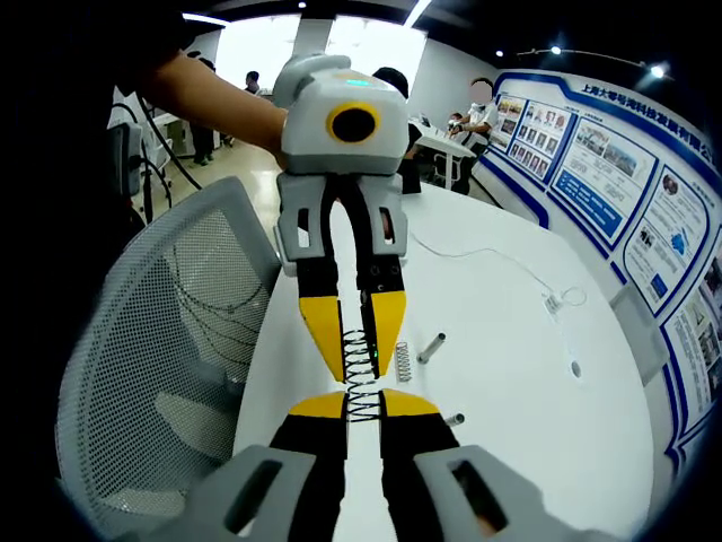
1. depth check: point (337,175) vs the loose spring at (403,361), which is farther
the loose spring at (403,361)
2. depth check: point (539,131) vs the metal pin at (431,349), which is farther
point (539,131)
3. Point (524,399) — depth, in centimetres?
27.5 centimetres
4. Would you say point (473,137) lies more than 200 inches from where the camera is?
no
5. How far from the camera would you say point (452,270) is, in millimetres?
455 millimetres
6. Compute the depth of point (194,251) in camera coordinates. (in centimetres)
22.5 centimetres
